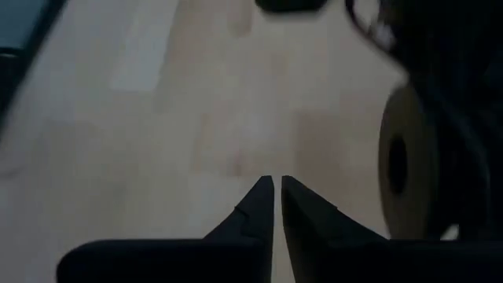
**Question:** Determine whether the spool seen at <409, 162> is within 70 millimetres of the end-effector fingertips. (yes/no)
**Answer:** Yes.

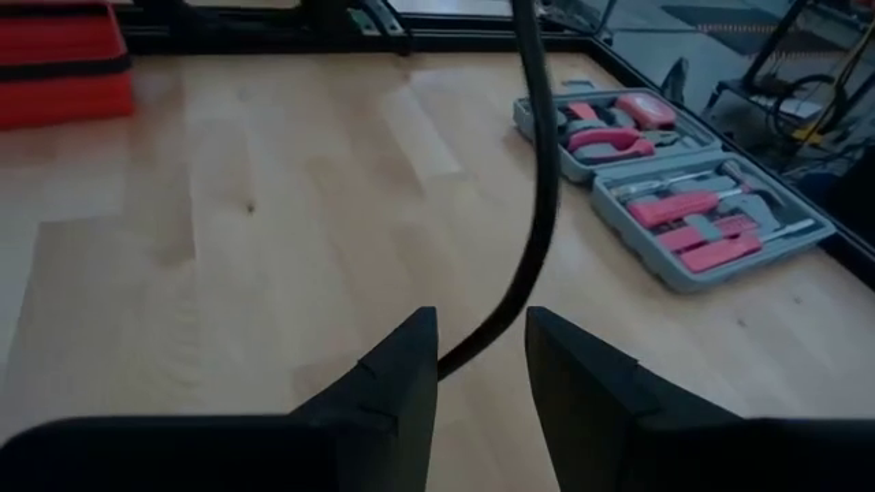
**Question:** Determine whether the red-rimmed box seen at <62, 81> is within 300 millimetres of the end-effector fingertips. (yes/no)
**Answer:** No.

